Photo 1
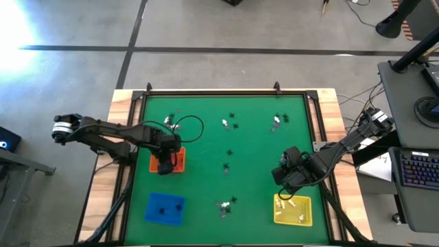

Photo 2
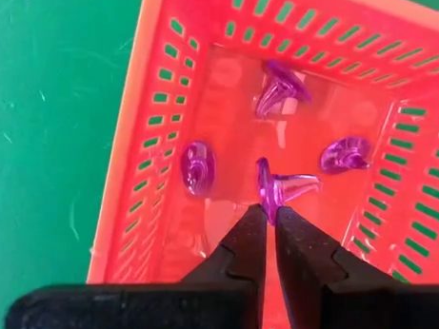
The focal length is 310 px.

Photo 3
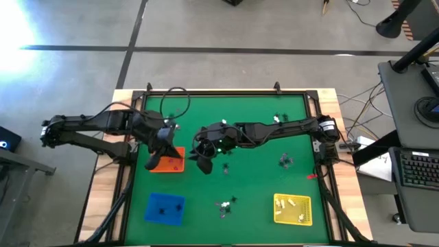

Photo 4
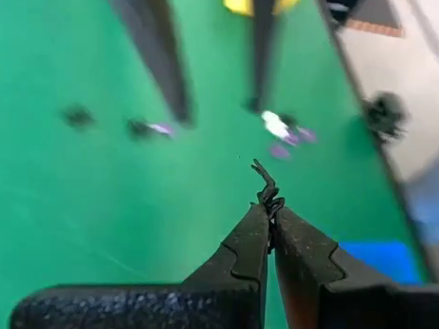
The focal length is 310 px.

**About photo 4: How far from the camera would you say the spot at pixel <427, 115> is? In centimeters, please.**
173.0

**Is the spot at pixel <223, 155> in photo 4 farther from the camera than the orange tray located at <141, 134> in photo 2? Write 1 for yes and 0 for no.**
1

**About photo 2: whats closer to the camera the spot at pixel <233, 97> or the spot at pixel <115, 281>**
spot at pixel <115, 281>

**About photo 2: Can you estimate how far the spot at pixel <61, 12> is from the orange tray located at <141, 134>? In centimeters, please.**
7.8

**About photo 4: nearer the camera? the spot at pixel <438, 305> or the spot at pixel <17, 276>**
spot at pixel <438, 305>

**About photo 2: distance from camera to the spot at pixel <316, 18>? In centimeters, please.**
8.6

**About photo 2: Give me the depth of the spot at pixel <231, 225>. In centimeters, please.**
14.5

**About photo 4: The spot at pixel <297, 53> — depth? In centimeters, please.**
48.7

